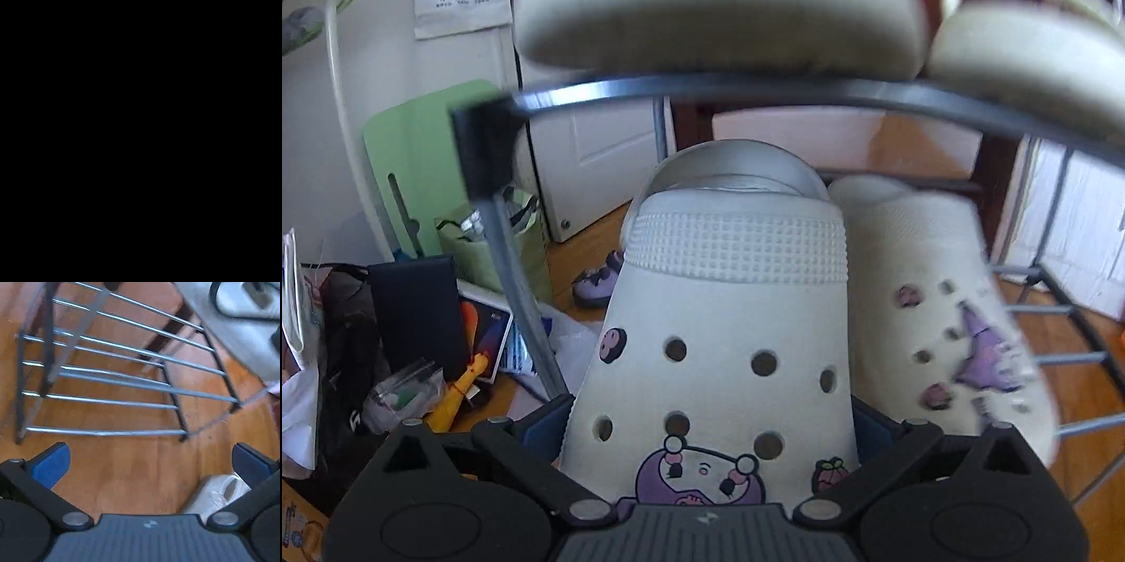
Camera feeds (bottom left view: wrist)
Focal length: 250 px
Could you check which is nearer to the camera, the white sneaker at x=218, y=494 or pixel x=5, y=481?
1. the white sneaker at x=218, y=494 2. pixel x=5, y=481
2
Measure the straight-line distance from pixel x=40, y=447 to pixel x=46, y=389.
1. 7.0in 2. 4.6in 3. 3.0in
1
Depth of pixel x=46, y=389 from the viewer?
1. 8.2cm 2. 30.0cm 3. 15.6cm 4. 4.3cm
2
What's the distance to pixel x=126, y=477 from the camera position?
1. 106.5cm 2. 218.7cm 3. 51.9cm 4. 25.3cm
3
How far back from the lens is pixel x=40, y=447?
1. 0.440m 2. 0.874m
1
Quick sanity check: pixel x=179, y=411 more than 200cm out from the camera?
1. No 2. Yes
1
